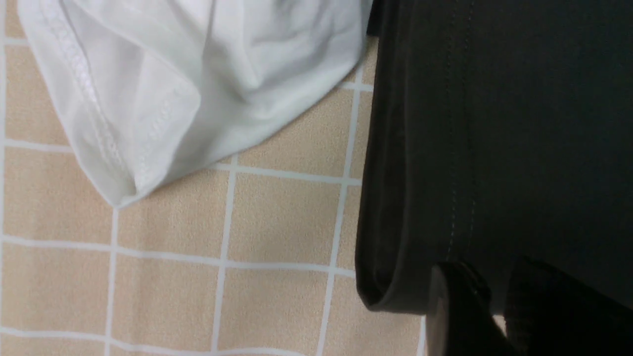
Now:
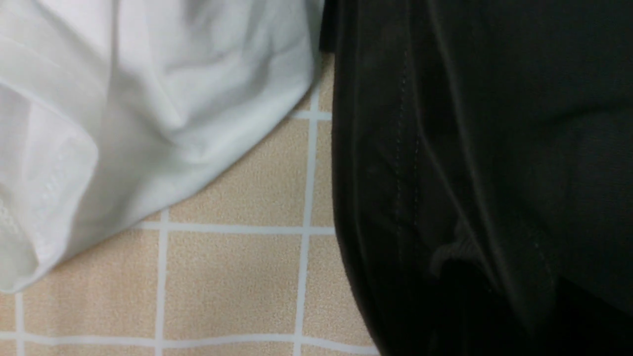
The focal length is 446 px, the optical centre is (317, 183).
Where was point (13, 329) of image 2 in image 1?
[108, 242]
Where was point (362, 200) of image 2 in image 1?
[387, 158]
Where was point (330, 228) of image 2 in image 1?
[360, 180]
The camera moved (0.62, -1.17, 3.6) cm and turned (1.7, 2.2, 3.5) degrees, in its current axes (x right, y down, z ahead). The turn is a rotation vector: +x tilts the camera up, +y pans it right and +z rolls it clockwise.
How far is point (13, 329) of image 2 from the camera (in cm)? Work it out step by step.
In image 1: (108, 242)
Lens distortion: small
Corrected for the turn = (108, 242) rotated by (-1.7, -2.2, -3.5) degrees = (90, 270)
Parallax in x = 90 - 13 = 77 px
Pixels from centre = 90 - 317 = -227 px
Depth = (focal length * move right - pixels from centre * move ahead) / parallax = (446 * 0.62 - (-227) * 3.6) / 77 = (276.52 - (-817.2)) / 77 = 1093.72 / 77 = 14.2 cm
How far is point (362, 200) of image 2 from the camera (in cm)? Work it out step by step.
In image 1: (387, 158)
Lens distortion: small
Corrected for the turn = (387, 158) rotated by (-1.7, -2.2, -3.5) degrees = (368, 168)
Parallax in y = 168 - 200 = -32 px
Pixels from centre = 168 - 183 = -15 px
Depth = (focal length * move down - pixels from centre * move ahead) / parallax = (446 * (-1.17) - (-15) * 3.6) / (-32) = (-521.82 - (-54)) / (-32) = -467.82 / (-32) = 14.6 cm
